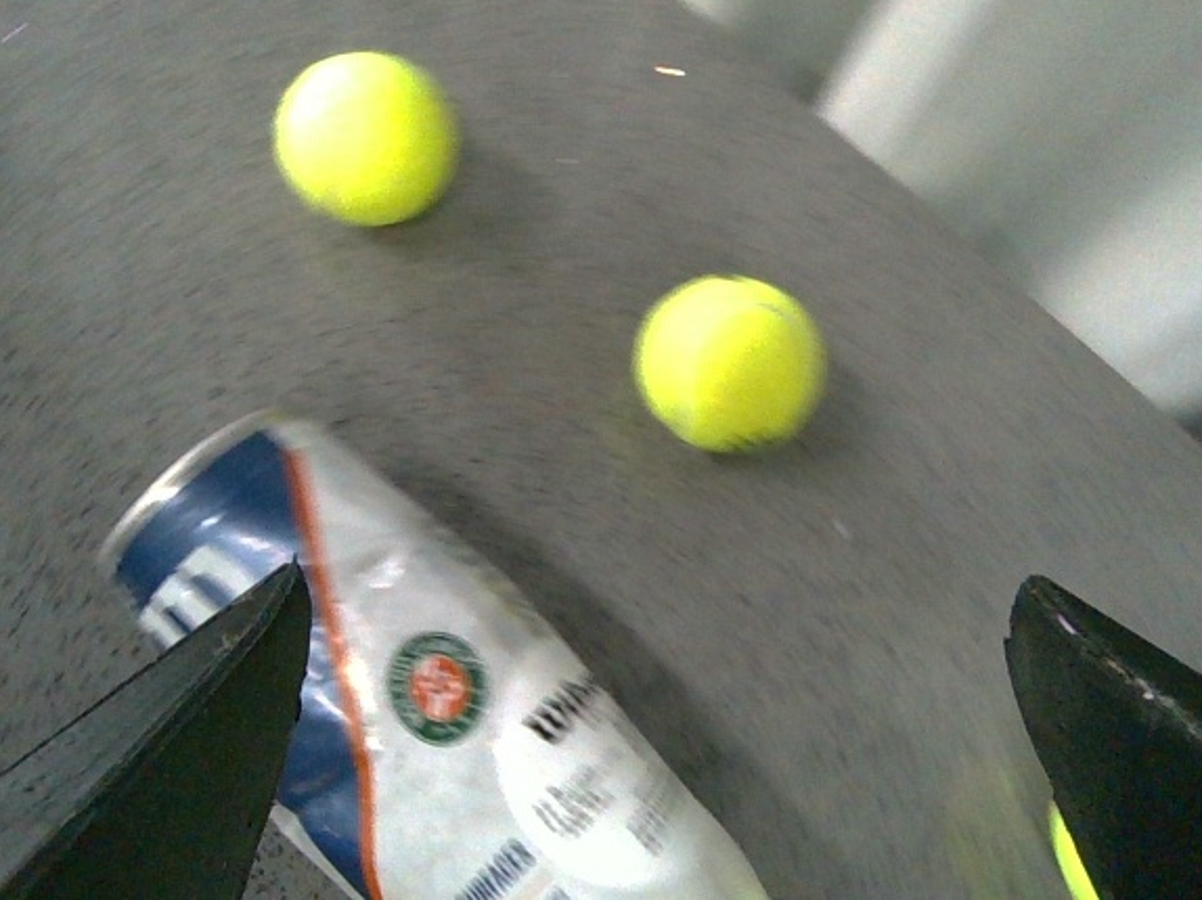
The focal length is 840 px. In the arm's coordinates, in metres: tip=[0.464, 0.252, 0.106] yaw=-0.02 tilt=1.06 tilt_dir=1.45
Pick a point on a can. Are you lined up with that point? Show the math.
Can: pixel (434, 714)
Where the gripper would land if lowered vertically: (514, 749)
Error right in the image: about -0.020 m
Error up in the image: about 0.007 m
Image right, in the arm's axes = (cos(yaw), sin(yaw)) = (cos(-0.02), sin(-0.02)) = (1.000, -0.020)
Image up, in the arm's axes = (-sin(yaw), cos(yaw)) = (0.020, 1.000)
Move = error right * image right + error up * image up = -0.020 * (1.000, -0.020) + 0.007 * (0.020, 1.000) = (-0.020, 0.007) m
Goal = tip + move = (0.464, 0.252) + (-0.020, 0.007) = (0.444, 0.259) m
Length of the move = sqrt((-0.020)^2 + 0.007^2) = 0.021 m
Lined up (within 0.02 m)? 0.021 >= 0.02, so no
